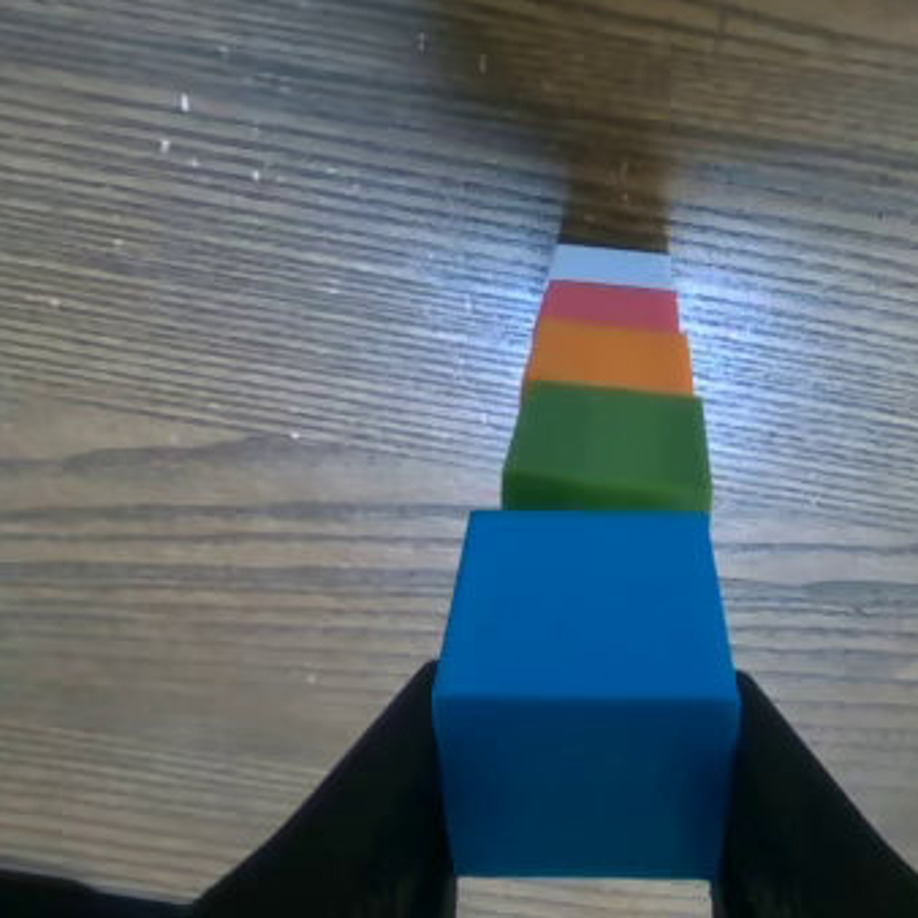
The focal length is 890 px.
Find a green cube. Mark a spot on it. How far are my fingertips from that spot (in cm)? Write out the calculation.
Where the fingertips would meet: at (588, 706), depth ≈ 9.8 cm
Green cube: at (612, 452), depth ≈ 11.5 cm
Ahead = object depth - fingertip depth = 11.5 - 9.8 = 1.7 cm
Right of the fingertips ≈ 0.3 cm
Down from the fingertips ≈ -2.8 cm
Total distance = sqrt(ahead^2 + right^2 + down^2) = sqrt(1.7^2 + 0.3^2 + (-2.8)^2) = 3.3 cm
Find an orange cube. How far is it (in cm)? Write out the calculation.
Position in the image: (588, 354)
Edge pixels: (533, 349), (690, 363)
Apparent size = sqrt((690 - 533)^2 + (363 - 349)^2) = 158 px
True size ≈ 2.5 cm
Distance from the camera = focal length * true size / apparent size = 890 * 2.5 / 158 = 14.1 cm
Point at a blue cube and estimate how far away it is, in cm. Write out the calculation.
Position in the image: (588, 702)
Edge pixels: (435, 692), (737, 696)
Apparent size = sqrt((737 - 435)^2 + (696 - 692)^2) = 302 px
True size ≈ 2.7 cm
Distance from the camera = focal length * true size / apparent size = 890 * 2.7 / 302 = 8.0 cm
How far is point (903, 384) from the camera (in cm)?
21.1
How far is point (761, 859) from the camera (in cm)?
7.3
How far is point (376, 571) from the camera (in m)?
0.246
